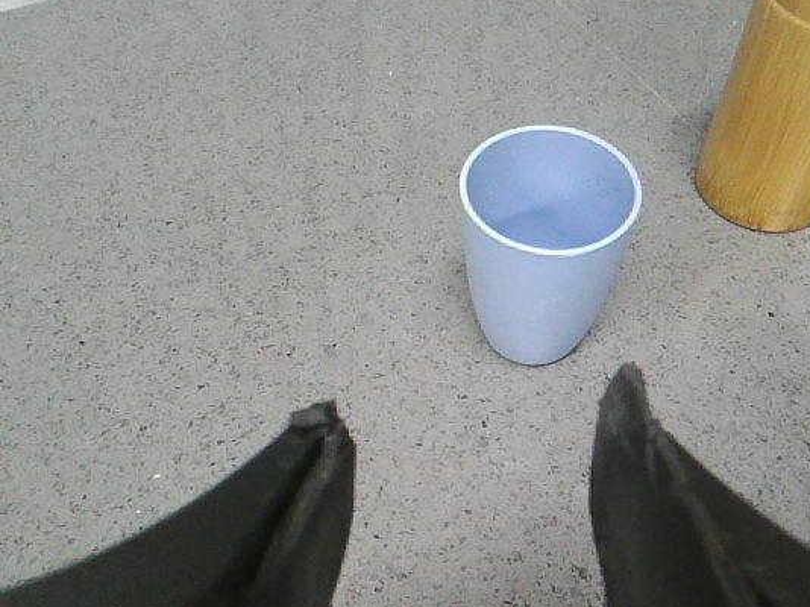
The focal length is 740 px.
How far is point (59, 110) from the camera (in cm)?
50.2
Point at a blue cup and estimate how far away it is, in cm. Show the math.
Position in the image: (551, 194)
Edges: (545, 126), (563, 356)
Apparent size = sqrt((563 - 545)**2 + (356 - 126)**2) = 231 px
Physical size ~ 11.4 cm
Distance from the camera = focal length * physical size / apparent size = 740 * 11.4 / 231 = 36.5 cm
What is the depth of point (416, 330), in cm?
39.8
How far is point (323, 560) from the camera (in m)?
0.102
